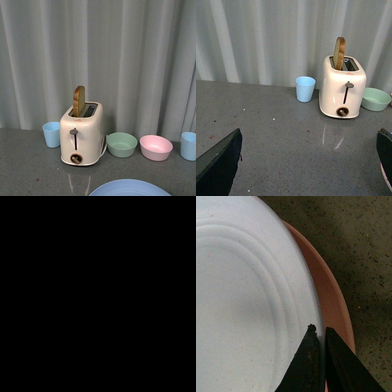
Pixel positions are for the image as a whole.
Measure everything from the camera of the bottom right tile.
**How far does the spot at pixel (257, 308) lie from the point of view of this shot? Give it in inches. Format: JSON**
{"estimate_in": 5.4}

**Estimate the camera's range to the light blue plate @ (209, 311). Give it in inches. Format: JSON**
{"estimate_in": 5.9}

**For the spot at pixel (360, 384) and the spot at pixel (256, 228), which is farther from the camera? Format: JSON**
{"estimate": "spot at pixel (256, 228)"}

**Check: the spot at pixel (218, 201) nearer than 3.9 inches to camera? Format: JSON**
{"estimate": false}

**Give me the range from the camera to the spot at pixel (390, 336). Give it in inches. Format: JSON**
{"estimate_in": 5.6}

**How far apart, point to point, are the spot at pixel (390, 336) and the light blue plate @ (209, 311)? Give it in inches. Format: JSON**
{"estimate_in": 4.8}

